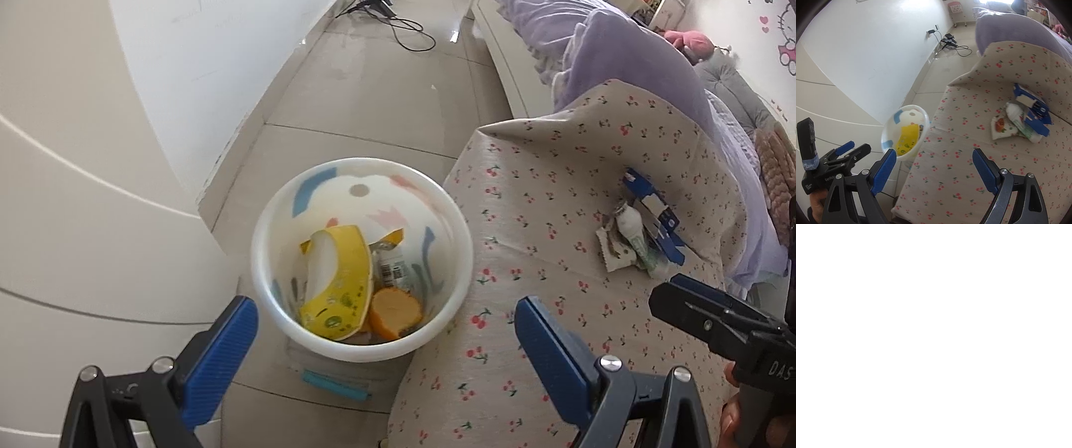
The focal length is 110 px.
Input: closest to cam between pixel (x=1015, y=161) and the cherry-print cloth at (x=968, y=129)?
Output: pixel (x=1015, y=161)
Input: How much distance separates the camera from pixel (x=1016, y=119), in cm? Digits only.
Output: 17.0
Input: Tell me the distance from the viewpoint to pixel (x=1019, y=168). (in cm) Digits only.
Output: 14.9
Input: Can you measure the cherry-print cloth at (x=968, y=129) to pixel (x=919, y=57), in cm? Digits only.
Output: 90.3
Input: Compute the depth of pixel (x=965, y=108) in camera coordinates. (in cm) Digits only.
Output: 26.1
Input: From the camera's point of view, which is nearer: pixel (x=975, y=116) or pixel (x=998, y=187)?
Output: pixel (x=998, y=187)
Input: Checking: how far is pixel (x=919, y=57) from my camera right now, in cm? Digits only.
Output: 85.6
